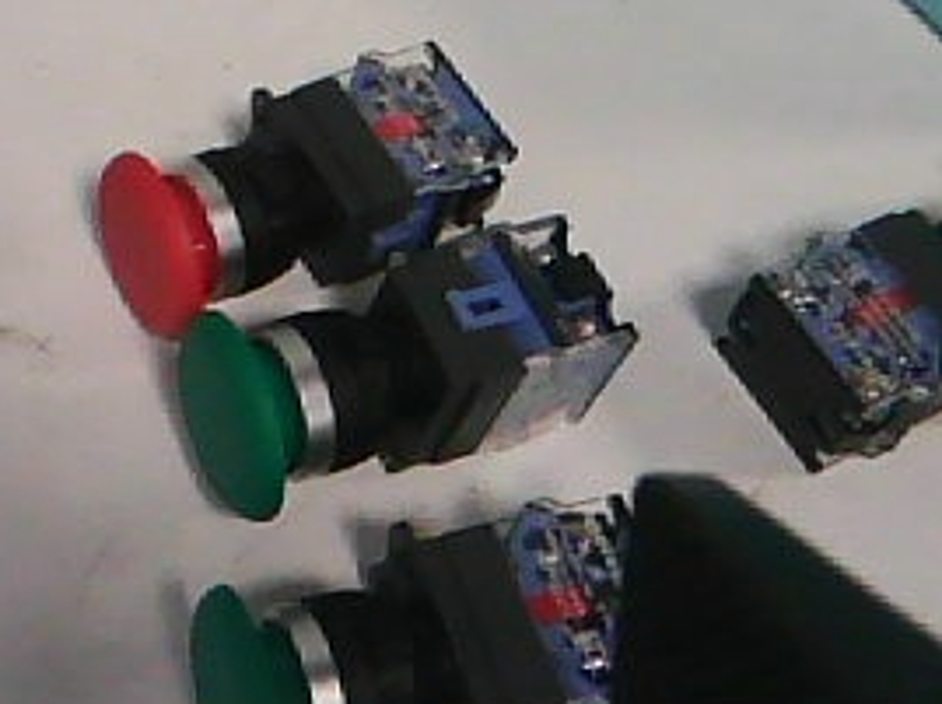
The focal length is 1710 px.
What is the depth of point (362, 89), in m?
0.332
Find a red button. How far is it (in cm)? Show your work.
Location: (159, 239)
Edge pixels: (126, 156), (188, 323)
Size in the image = √((188 − 126)² + (323 − 156)²) = 178 px
Actual size ≈ 3.3 cm
Distance = focal length × actual size ÷ size in the image = 1710 × 3.3 ÷ 178 = 31.7 cm
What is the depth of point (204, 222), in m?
0.307
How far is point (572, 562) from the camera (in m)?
0.280
